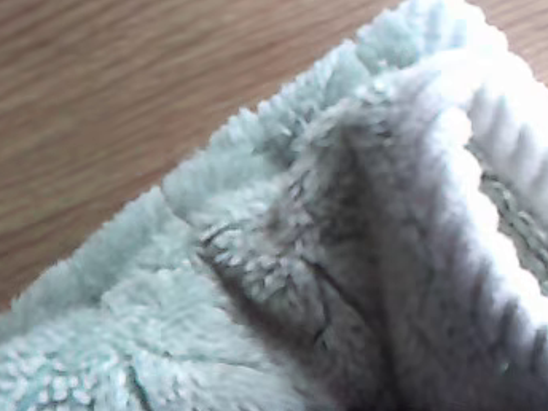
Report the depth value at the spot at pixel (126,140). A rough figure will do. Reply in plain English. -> About 14 cm from the camera.
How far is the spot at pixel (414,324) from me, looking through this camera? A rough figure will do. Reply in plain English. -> Looks like 11 cm.
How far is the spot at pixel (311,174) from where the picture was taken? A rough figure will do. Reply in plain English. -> It's about 11 cm away.
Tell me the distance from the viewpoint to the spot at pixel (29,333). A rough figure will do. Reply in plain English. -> That's 13 cm.
